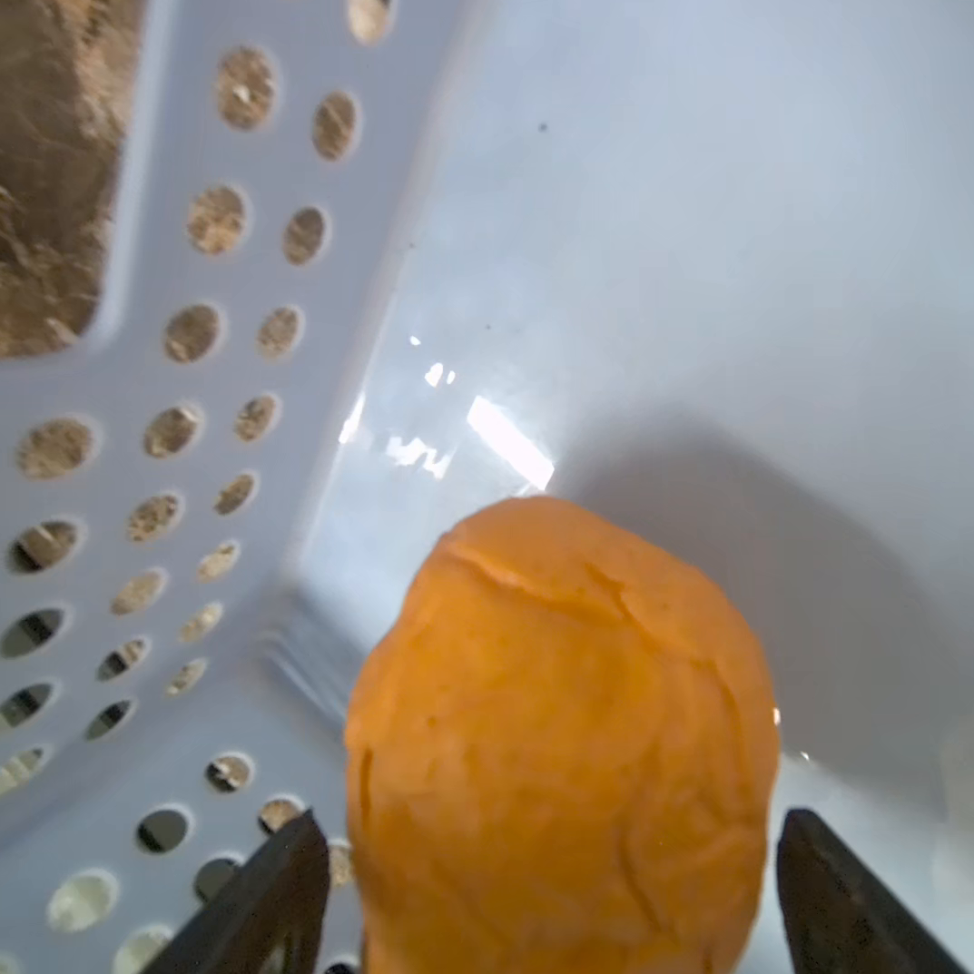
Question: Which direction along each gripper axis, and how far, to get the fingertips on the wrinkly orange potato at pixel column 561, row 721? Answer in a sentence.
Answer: The wrinkly orange potato is 0.0 in to the right, 1.3 in up and 0.3 in back.

